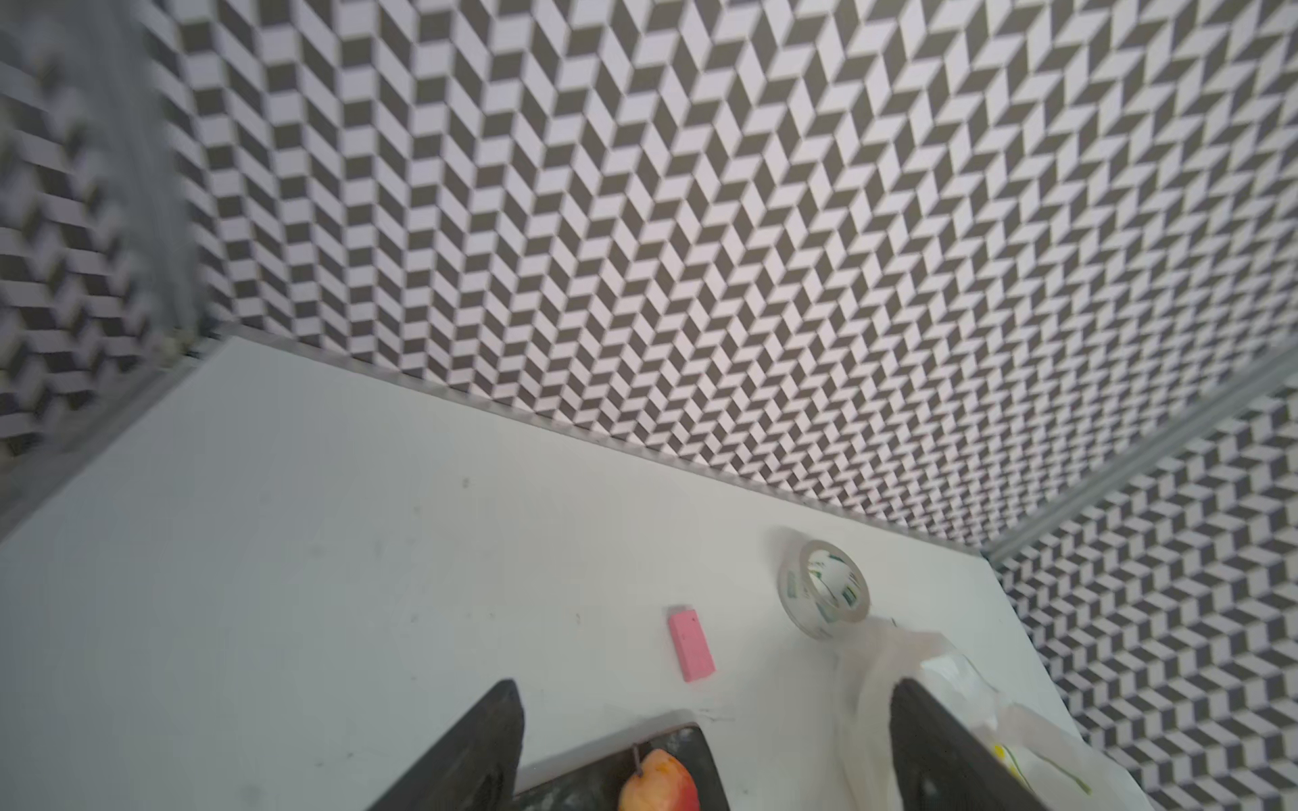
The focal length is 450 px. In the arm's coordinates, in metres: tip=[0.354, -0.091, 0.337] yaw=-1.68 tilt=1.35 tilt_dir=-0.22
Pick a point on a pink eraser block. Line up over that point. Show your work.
Pink eraser block: pixel (687, 632)
Where the gripper would land: below the image
Gap right in the image ≈ 0.144 m
Gap up in the image ≈ 0.187 m
Image right, in the arm's axes = (cos(yaw), sin(yaw)) = (cos(-1.68), sin(-1.68)) = (-0.109, -0.994)
Image up, in the arm's axes = (-sin(yaw), cos(yaw)) = (0.994, -0.109)
Move = gap right × image right + gap up × image up = 0.144 × (-0.109, -0.994) + 0.187 × (0.994, -0.109) = (0.170, -0.164) m
New position = tip + move = (0.354, -0.091) + (0.170, -0.164) = (0.524, -0.255) m
Distance to move = √(0.170² + (-0.164)²) = 0.236 m
Lined up before the move (within 0.02 m)? 0.236 ≥ 0.02, so no
